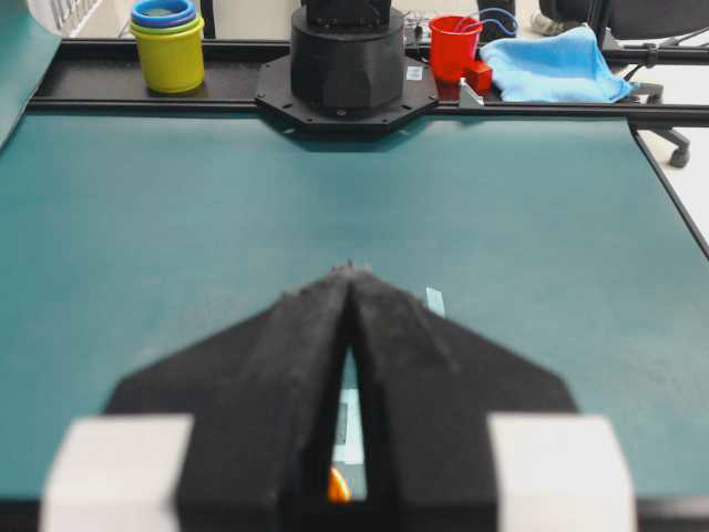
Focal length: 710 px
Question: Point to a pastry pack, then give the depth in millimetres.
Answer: I can't answer that: there isn't a pastry pack in the photo.

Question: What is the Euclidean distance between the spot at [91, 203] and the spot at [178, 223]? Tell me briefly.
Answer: Estimated: 90 millimetres.

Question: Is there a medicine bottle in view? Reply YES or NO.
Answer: NO.

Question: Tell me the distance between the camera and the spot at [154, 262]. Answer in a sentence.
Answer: The depth is 564 millimetres.

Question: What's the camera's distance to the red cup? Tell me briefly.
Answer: 792 millimetres.

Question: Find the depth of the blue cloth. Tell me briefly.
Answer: Looks like 860 millimetres.

